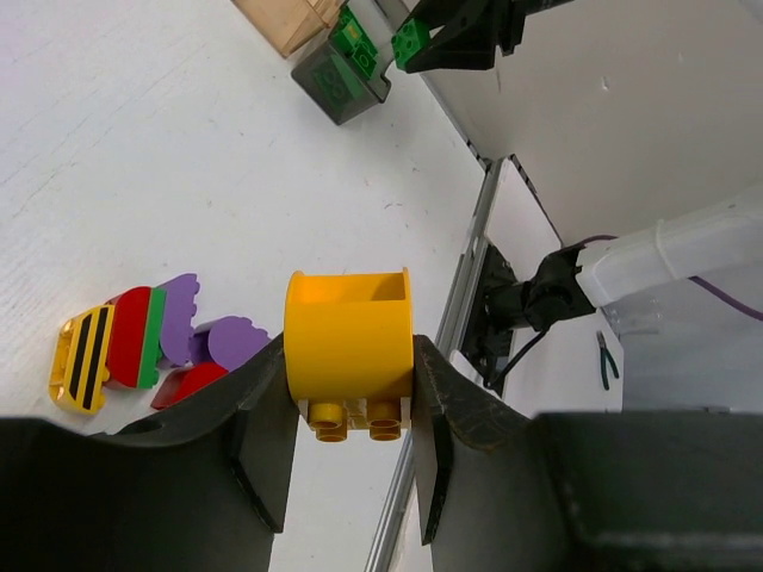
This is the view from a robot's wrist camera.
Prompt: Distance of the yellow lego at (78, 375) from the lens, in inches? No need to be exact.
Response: 10 in.

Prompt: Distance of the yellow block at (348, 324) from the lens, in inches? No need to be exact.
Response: 5 in.

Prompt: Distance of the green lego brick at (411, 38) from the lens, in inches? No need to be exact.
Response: 16 in.

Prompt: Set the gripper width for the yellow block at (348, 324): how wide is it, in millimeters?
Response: 32 mm.

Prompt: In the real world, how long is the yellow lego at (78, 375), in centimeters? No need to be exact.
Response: 6 cm.

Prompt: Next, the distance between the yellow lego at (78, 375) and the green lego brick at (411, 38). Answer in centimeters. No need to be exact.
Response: 37 cm.

